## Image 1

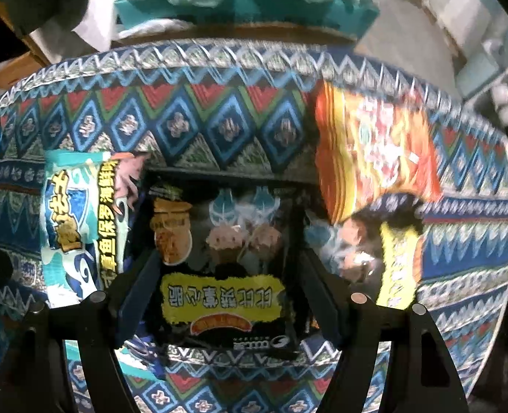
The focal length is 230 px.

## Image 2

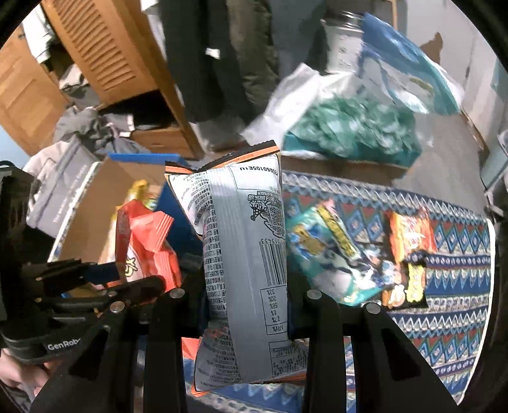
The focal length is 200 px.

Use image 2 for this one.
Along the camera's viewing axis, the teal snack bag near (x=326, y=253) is 25.7 cm out.
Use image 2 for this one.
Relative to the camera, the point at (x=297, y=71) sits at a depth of 36.3 cm.
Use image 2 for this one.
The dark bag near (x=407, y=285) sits 21.3 cm from the camera.
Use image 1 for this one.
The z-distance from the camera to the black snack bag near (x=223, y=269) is 11.5 cm.
